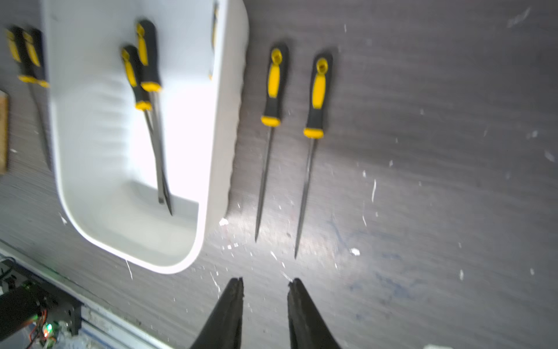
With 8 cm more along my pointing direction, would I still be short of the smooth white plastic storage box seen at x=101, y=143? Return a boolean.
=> true
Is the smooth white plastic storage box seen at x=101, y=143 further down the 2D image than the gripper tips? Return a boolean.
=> false
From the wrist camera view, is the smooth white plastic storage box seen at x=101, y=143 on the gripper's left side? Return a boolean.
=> true
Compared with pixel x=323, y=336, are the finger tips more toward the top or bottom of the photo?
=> top
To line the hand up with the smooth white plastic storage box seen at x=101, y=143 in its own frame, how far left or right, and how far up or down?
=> left by 17.8 cm, up by 2.4 cm
